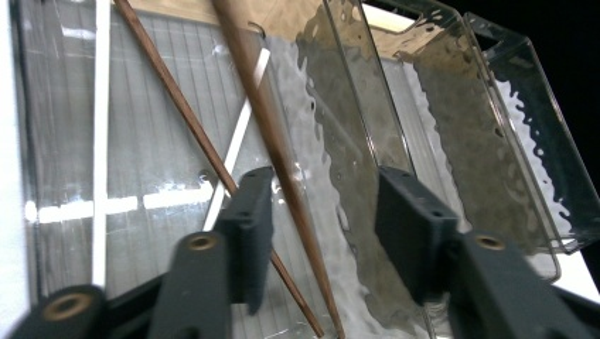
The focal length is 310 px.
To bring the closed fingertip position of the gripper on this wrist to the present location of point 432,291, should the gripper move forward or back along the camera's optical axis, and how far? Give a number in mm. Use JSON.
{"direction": "back", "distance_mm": 38}

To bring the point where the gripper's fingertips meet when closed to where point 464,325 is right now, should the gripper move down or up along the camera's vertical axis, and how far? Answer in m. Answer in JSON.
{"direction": "down", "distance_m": 0.026}

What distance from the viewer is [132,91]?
18.8 cm

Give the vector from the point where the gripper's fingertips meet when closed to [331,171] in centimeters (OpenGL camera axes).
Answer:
(1.2, 0.6, -9.4)

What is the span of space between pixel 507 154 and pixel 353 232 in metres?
0.188

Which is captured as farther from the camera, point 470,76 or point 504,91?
point 504,91

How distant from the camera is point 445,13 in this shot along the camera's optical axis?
304 mm

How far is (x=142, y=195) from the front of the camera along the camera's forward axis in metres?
0.173

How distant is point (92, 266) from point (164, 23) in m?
0.164

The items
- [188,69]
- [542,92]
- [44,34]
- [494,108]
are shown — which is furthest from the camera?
[542,92]

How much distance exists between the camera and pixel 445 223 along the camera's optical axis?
7.1 cm

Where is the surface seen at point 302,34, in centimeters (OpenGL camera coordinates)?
(0.2, 9.7, -22.0)

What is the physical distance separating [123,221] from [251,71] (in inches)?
5.54

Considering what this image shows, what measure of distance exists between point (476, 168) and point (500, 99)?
0.071m

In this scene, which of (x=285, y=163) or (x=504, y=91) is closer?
(x=285, y=163)

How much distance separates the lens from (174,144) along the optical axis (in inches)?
7.54

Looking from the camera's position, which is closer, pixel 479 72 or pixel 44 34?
pixel 44 34

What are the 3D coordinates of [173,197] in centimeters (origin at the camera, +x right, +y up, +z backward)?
(-7.5, -1.6, -18.1)

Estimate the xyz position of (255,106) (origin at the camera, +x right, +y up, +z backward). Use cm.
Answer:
(-3.3, 4.8, -23.1)

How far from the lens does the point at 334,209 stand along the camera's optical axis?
8.17 inches

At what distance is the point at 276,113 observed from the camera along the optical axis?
0.241 meters

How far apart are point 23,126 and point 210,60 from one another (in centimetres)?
11.8

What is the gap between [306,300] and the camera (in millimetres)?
207

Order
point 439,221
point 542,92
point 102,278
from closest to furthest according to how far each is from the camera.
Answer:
point 439,221, point 102,278, point 542,92

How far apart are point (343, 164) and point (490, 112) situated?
0.615 feet

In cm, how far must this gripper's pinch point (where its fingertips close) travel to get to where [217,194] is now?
9.9

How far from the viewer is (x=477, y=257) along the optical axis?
2.39 inches
